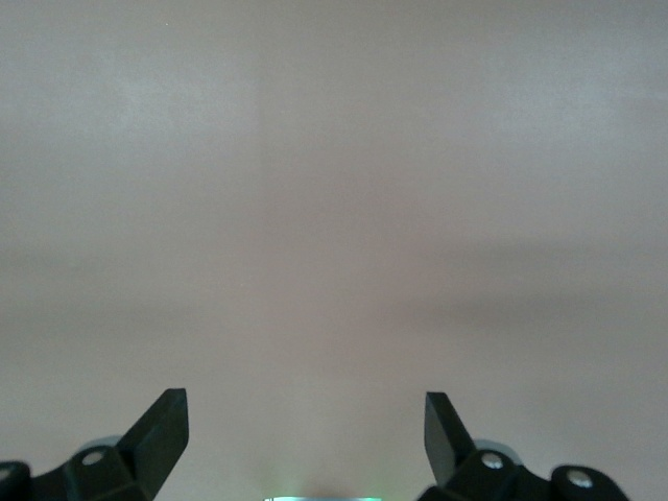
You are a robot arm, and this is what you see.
### Let me know how far beyond point column 106, row 477 point column 96, row 69 sits along the viewing direction. In centimeters, please. Leave out the unit.
40.8

### In this image, which is closer: point column 333, row 398 or point column 410, row 153?
point column 410, row 153

### How far off is point column 398, row 194 from whoever took this picture, in centimeters? Leave out the unit.
54.2

### Give me the range from the camera to point column 51, row 75. In centimeters, please. Leave out the unit.
50.9

